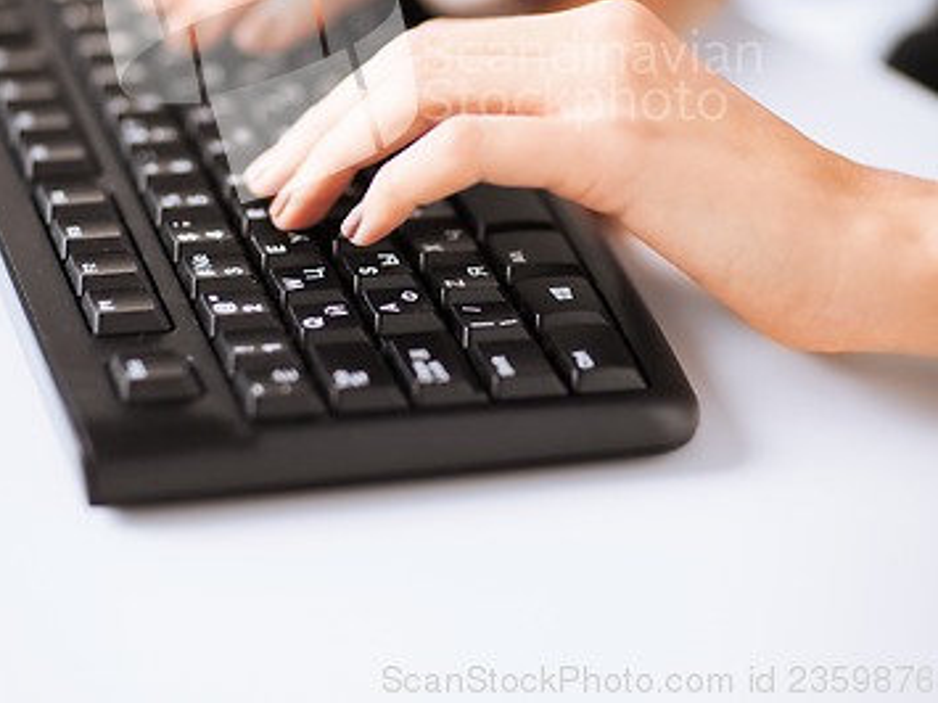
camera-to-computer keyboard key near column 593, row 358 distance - 56.6 cm
